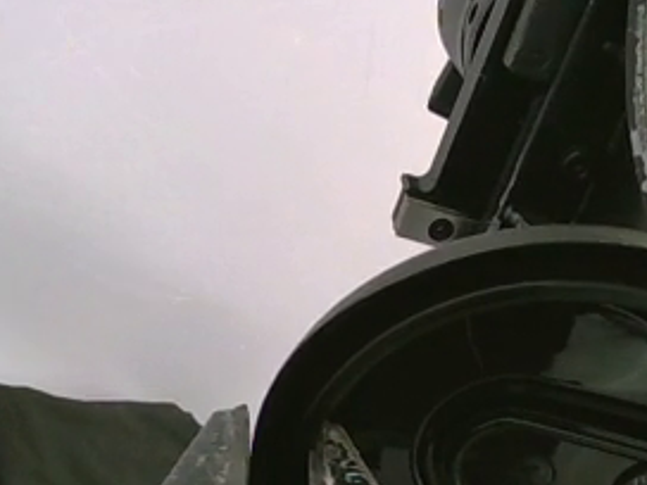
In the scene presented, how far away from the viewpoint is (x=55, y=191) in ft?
2.607

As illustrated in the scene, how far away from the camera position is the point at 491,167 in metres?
0.209

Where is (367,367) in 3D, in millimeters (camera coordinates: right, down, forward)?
(6, 17, 124)

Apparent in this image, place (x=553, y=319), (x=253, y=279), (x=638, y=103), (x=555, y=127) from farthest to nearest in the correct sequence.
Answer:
(x=253, y=279), (x=555, y=127), (x=638, y=103), (x=553, y=319)

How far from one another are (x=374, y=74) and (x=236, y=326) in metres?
0.256

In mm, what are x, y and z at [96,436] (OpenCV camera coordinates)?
(-184, 156, 734)

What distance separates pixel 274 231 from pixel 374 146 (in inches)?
4.50

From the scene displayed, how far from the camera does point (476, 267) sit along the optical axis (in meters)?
0.118

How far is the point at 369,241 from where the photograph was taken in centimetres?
83.0

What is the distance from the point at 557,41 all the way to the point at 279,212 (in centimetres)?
63.3

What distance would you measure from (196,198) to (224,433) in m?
0.686

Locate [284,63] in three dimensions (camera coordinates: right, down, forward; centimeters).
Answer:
(-3.3, -14.6, 77.3)

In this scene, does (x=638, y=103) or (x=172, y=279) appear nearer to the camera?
(x=638, y=103)

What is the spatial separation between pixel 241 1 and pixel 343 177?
168 millimetres

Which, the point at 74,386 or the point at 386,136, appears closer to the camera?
the point at 386,136

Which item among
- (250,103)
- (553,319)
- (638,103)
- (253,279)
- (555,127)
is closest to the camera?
(553,319)

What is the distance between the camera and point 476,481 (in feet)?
0.451

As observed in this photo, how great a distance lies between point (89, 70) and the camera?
76.4 centimetres

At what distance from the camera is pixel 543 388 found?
13.2cm

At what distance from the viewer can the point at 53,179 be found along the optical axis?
79.1 cm

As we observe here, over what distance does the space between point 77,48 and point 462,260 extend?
2.277ft

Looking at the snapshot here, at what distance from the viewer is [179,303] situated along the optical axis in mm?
836

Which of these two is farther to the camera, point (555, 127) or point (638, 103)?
point (555, 127)
